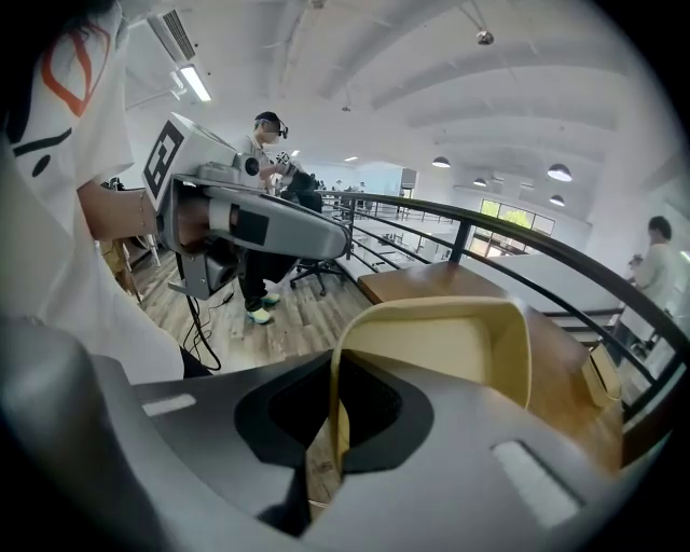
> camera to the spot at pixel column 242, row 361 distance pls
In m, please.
About 0.93 metres
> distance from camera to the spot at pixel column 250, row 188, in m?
About 0.14 metres
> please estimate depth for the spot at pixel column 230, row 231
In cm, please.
About 10 centimetres
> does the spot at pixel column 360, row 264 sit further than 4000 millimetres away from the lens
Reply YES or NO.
NO
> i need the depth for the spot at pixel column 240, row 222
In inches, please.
About 4 inches
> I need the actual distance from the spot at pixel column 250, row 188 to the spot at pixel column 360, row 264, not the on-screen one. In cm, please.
About 206 centimetres
